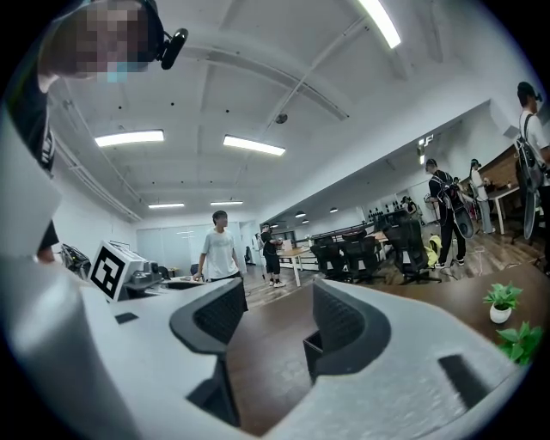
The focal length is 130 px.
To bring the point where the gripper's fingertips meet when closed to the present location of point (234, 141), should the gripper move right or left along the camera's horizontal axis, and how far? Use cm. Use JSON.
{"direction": "left", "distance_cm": 70.8}

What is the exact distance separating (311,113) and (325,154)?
1.072 metres

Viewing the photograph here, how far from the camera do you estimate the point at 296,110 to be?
2.286m

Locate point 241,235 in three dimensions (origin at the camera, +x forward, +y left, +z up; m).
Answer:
(5.828, 1.646, -0.960)

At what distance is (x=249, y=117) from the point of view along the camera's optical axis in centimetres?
238.1

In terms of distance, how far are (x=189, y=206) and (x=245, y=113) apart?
14.771ft

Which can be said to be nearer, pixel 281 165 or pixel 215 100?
pixel 215 100

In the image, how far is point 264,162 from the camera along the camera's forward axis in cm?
413.6

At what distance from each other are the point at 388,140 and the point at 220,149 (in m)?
3.868

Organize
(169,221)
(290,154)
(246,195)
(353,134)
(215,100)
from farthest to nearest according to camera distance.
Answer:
1. (246,195)
2. (169,221)
3. (290,154)
4. (353,134)
5. (215,100)

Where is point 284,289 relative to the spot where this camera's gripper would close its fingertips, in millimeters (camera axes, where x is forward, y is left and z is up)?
(2552, -192, -1627)

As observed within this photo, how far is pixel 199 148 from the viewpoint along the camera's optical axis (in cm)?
289.1

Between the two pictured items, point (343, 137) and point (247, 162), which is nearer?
point (343, 137)

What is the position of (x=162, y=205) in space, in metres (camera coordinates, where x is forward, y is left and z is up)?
(3.612, 3.917, 0.292)

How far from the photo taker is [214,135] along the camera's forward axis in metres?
2.628

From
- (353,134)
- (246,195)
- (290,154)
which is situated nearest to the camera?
(353,134)

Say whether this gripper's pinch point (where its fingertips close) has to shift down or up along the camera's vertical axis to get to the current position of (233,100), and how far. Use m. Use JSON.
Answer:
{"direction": "up", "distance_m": 2.205}

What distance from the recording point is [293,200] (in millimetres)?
4300

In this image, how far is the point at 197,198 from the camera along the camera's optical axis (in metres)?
5.221

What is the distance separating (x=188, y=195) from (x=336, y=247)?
5.805 metres

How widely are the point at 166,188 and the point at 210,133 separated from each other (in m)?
3.269

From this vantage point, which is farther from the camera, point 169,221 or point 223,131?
point 169,221

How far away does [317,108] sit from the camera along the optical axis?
225.6 centimetres

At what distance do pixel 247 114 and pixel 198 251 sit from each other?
16.595 ft

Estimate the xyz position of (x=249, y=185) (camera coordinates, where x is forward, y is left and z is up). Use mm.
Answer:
(5523, 1180, 1277)

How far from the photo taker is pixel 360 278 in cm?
173.8

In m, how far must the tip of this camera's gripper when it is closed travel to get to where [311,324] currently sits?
0.533
